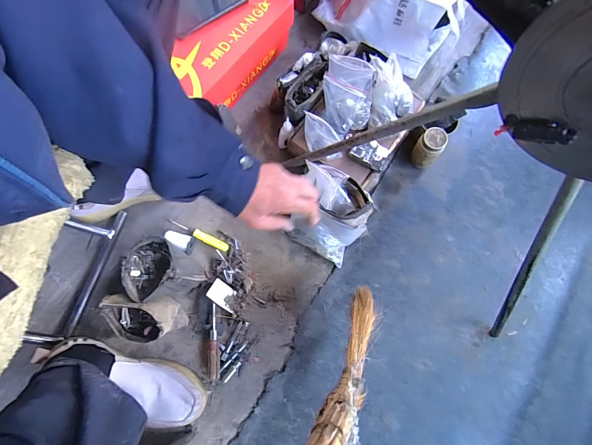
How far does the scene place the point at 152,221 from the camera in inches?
23.36

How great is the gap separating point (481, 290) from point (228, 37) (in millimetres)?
666

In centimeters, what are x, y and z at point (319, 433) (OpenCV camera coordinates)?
(2.0, 18.4, 26.9)

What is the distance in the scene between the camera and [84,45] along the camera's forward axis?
0.229 meters

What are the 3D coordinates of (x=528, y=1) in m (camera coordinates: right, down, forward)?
(0.169, -0.160, 0.223)

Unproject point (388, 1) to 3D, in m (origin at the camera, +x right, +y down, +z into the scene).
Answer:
(0.177, -0.423, 0.589)

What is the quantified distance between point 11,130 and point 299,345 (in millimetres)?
510

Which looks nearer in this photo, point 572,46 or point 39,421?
point 572,46

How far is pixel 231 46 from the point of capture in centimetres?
55.8

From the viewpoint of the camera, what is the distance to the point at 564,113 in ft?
0.806

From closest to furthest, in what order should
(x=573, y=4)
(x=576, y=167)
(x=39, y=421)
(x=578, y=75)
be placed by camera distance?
(x=573, y=4) < (x=578, y=75) < (x=576, y=167) < (x=39, y=421)

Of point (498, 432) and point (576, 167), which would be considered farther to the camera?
point (498, 432)

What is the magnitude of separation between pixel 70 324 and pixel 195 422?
0.271m

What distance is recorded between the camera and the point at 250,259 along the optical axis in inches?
23.33

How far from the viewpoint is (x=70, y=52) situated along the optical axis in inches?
8.83

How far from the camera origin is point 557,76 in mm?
227

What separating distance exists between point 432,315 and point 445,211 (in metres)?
0.206

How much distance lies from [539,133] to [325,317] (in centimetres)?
43.1

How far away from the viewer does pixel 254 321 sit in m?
0.570

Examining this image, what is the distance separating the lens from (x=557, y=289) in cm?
59.0

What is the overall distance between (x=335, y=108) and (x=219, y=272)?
0.372m

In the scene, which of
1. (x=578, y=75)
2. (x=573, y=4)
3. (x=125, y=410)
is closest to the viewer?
(x=573, y=4)

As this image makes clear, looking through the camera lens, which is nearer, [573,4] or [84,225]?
[573,4]
